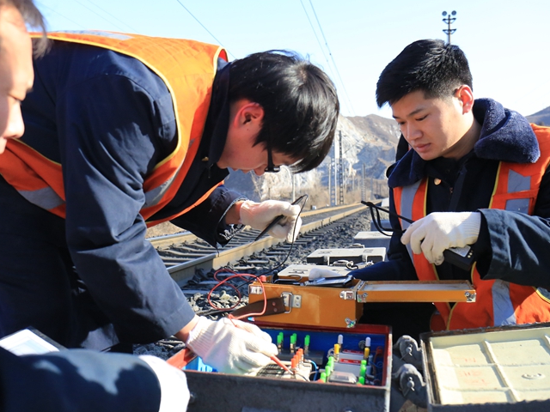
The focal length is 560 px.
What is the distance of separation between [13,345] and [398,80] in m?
2.16

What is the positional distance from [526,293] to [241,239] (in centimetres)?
884

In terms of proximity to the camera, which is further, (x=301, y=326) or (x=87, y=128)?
(x=301, y=326)

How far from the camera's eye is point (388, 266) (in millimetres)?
3047

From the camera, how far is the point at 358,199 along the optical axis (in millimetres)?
52135

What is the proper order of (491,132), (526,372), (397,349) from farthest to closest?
(491,132)
(397,349)
(526,372)

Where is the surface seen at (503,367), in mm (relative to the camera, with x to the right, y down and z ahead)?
(735, 525, 1829)

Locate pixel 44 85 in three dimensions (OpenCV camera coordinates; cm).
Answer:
(-87, -45, 207)

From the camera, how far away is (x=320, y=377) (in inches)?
75.8

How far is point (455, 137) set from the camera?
2922 millimetres

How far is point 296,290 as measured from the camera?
242cm

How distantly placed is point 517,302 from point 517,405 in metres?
1.22

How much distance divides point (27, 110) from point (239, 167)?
889 mm

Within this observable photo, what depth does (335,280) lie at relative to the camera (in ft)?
8.66

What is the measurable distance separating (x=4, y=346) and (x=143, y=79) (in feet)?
3.25

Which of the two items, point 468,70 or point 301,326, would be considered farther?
point 468,70

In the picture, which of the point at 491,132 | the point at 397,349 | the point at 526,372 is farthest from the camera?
the point at 491,132

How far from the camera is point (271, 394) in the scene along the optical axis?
62.0 inches

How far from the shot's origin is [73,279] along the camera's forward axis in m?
2.45

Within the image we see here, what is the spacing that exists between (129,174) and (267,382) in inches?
34.3

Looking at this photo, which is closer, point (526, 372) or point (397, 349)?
point (526, 372)

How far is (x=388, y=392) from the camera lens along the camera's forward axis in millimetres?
1487

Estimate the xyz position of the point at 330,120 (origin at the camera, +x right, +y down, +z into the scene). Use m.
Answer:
(0.23, -0.36, 2.40)
